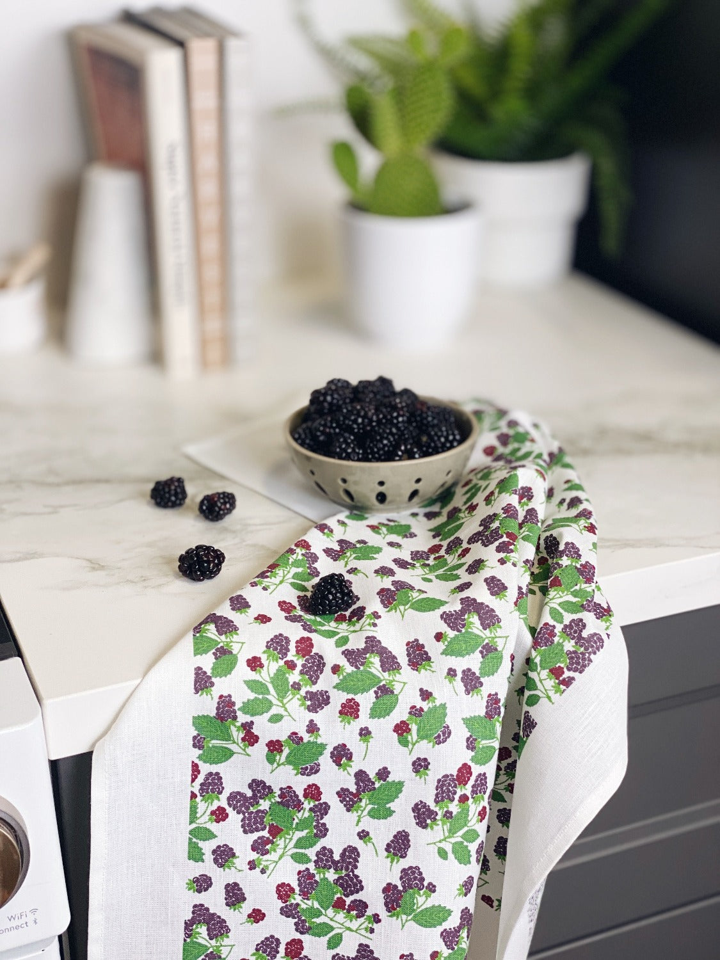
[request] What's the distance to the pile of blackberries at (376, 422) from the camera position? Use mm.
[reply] 965 millimetres
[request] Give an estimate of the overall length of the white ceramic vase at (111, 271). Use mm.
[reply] 147 millimetres
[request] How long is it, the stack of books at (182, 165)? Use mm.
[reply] 261 millimetres
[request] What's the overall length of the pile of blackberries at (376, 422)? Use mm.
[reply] 93 millimetres
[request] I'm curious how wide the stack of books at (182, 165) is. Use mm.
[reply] 112 millimetres
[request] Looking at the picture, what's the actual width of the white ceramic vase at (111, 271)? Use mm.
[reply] 57 millimetres
